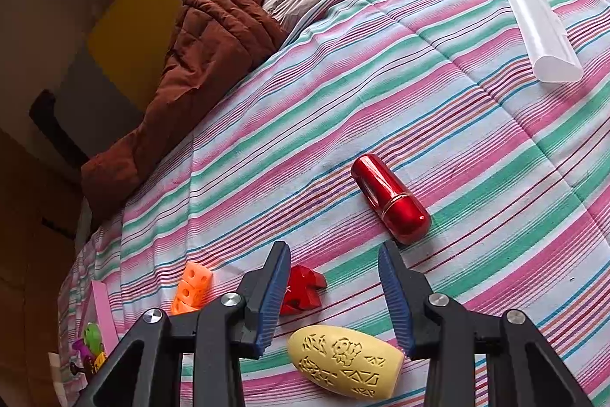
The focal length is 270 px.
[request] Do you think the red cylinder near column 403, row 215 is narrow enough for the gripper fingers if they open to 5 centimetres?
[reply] yes
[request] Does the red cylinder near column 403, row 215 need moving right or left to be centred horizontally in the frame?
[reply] left
